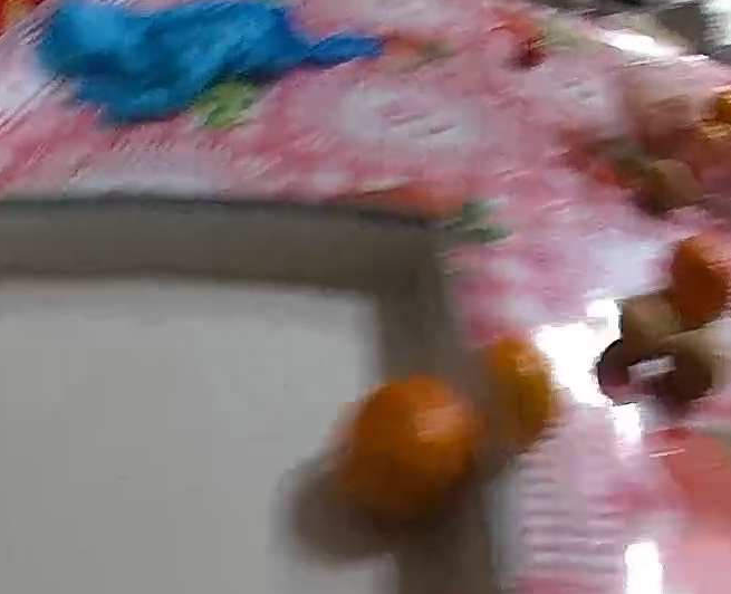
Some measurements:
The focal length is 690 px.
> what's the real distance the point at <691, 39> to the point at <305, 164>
1898 millimeters
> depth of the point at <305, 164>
341 millimeters
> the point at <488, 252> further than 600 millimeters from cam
No
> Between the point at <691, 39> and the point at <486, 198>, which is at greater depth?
The point at <691, 39>
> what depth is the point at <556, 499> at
207 millimeters
